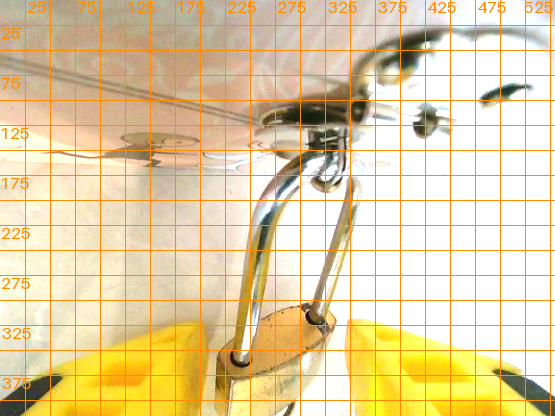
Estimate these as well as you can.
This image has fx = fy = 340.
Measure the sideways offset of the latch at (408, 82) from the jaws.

From here, 14 mm to the right.

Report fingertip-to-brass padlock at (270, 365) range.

Something like 21 mm.

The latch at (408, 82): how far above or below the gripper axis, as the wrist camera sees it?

Nudge it 69 mm up.

